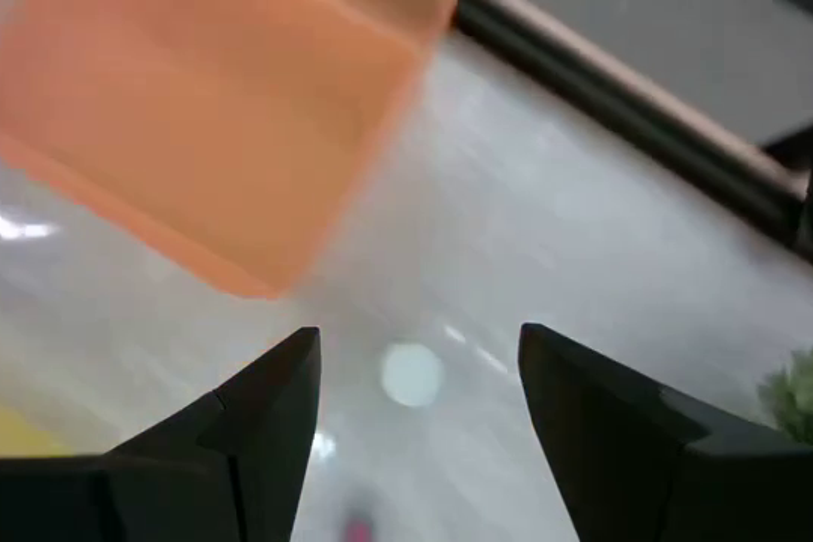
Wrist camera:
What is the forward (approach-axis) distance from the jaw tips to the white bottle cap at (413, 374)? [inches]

5.4

